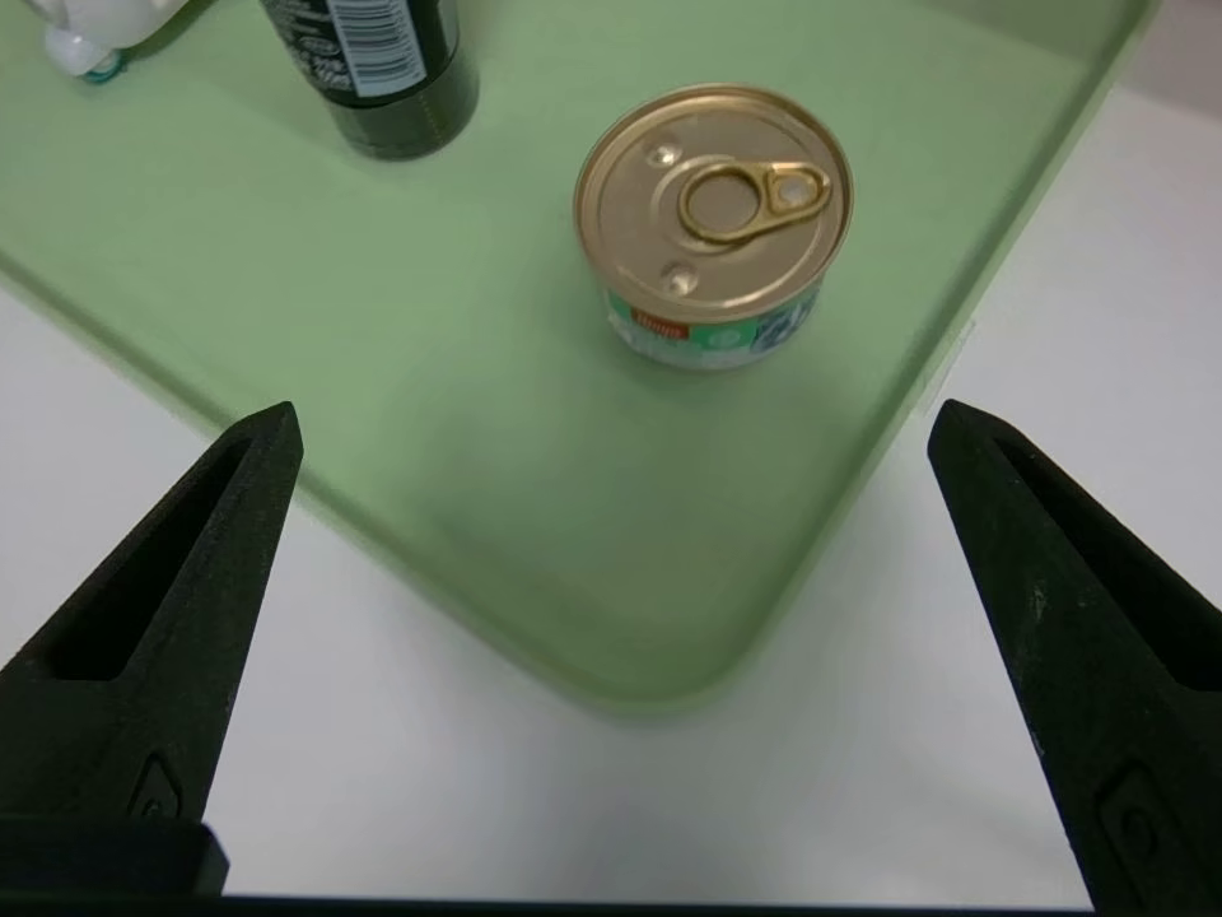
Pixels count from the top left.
From this view, does the can at (713, 189) appear wider than 30 mm?
yes
Measured from the camera's view, what's the offset of the tray at (605, 494) from the can at (713, 189) in left/right, up/down and forward/back? A rough figure will do.
25 mm to the left; 75 mm down; 18 mm forward
